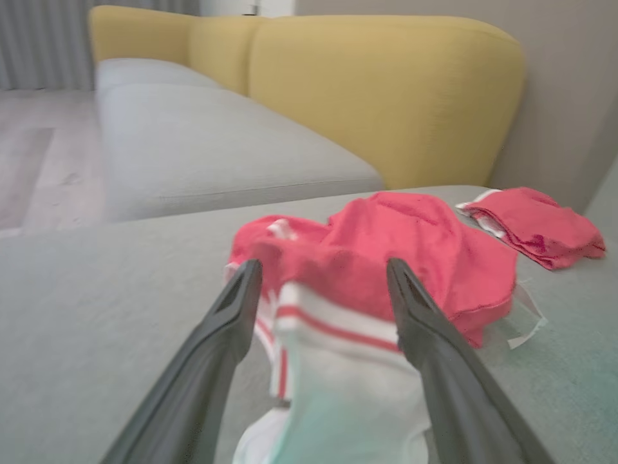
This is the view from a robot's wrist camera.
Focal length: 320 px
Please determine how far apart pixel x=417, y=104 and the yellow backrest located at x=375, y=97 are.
13.9 cm

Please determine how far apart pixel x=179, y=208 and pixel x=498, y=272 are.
46.2 cm

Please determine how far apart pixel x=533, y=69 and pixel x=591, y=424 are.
84.8 cm

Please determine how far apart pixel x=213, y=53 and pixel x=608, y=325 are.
213.9 cm

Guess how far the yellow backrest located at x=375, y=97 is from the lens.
80.4 cm

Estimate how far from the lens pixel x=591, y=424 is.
19.4 cm

